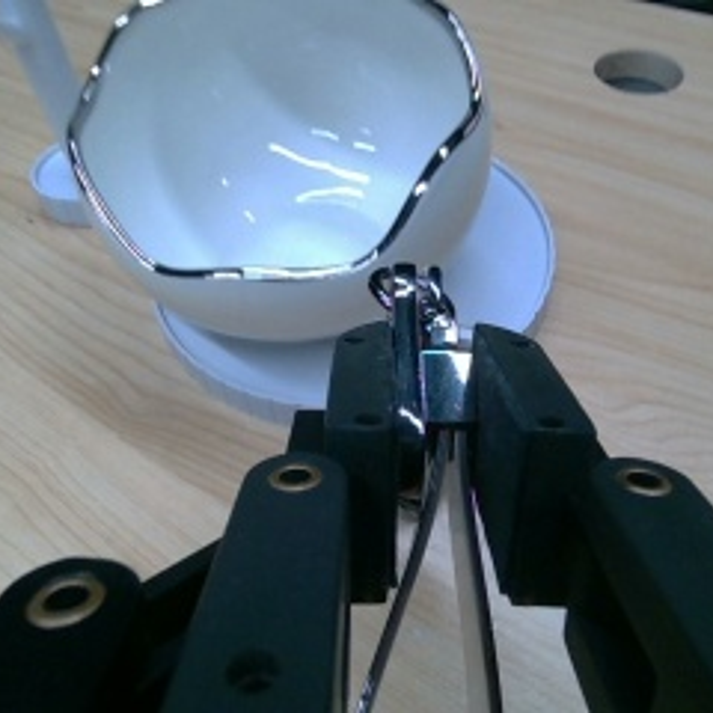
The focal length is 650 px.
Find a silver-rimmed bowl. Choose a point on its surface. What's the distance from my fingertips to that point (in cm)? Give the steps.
Where the fingertips would meet: pixel (430, 393), depth ≈ 11.2 cm
Silver-rimmed bowl: pixel (271, 164), depth ≈ 26.1 cm
Forward = object depth − fingertip depth = 26.1 − 11.2 = 14.9 cm
Right of the fingertips ≈ -5.2 cm
Down from the fingertips ≈ -8.4 cm
Total distance = √(forward² + right² + down²) = √(14.9² + (-5.2)² + (-8.4)²) = 17.9 cm
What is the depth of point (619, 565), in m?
0.060
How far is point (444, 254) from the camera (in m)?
0.203
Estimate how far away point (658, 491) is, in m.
0.066
